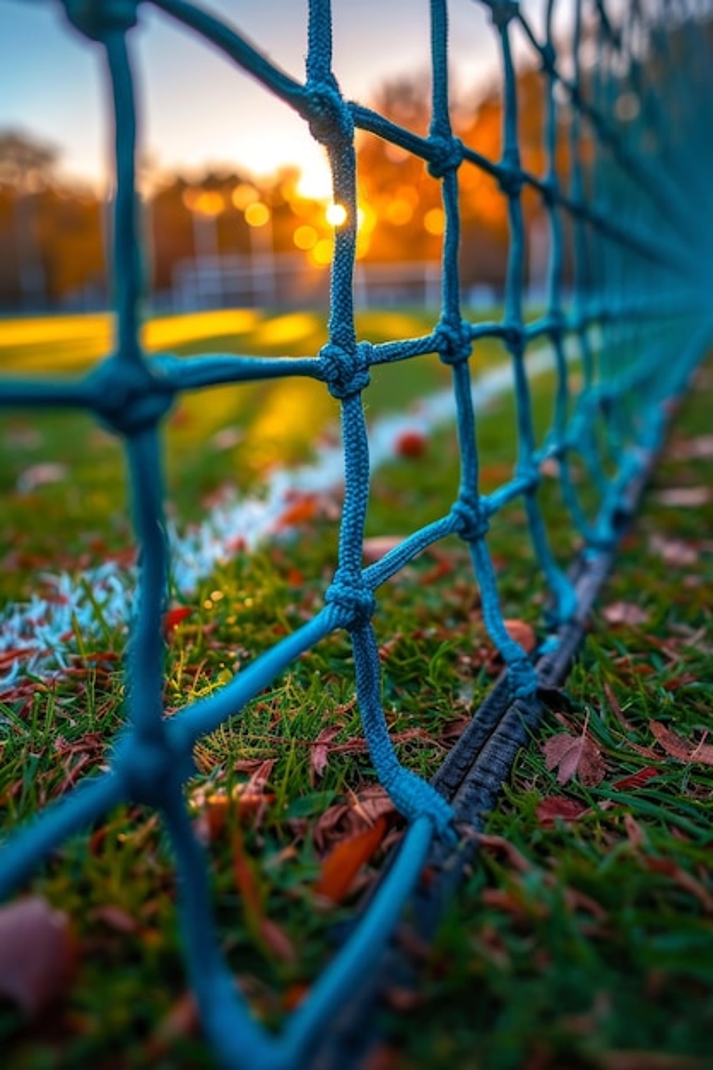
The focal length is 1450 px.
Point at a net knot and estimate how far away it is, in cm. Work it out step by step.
Position in the image: (130, 395)
Endpoints: (88, 380), (170, 407)
Apparent size = √((170 - 88)² + (407 - 380)²) = 86 px
True size ≈ 2.0 cm
Depth = focal length × true size / apparent size = 1450 × 2.0 / 86 = 33.7 cm
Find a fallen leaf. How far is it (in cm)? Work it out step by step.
Position in the image: (257, 905)
Endpoints: (233, 836), (282, 961)
Apparent size = √((282 - 233)² + (961 - 836)²) = 134 px
True size ≈ 3.4 cm
Depth = focal length × true size / apparent size = 1450 × 3.4 / 134 = 36.8 cm
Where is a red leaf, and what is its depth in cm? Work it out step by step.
Position in the image: (347, 862)
Endpoints: (320, 894), (383, 817)
Apparent size = √((383 - 320)² + (894 - 817)²) = 99 px
True size ≈ 2.7 cm
Depth = focal length × true size / apparent size = 1450 × 2.7 / 99 = 39.5 cm
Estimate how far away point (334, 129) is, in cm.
42.7
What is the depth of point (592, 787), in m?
0.45
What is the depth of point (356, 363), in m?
0.44
